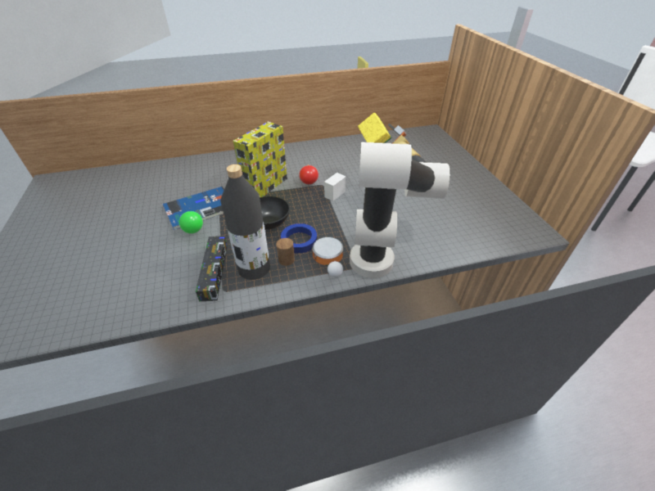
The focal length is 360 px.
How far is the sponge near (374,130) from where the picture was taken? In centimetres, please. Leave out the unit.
108.8
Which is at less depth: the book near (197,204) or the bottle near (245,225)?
bottle
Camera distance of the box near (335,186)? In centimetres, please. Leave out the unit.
118.2
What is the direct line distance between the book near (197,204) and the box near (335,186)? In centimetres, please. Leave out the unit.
45.3
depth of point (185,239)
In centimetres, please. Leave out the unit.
107.4
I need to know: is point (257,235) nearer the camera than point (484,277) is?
Yes
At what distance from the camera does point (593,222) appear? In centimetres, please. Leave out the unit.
218.8
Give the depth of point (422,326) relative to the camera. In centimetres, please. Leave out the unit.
70.9
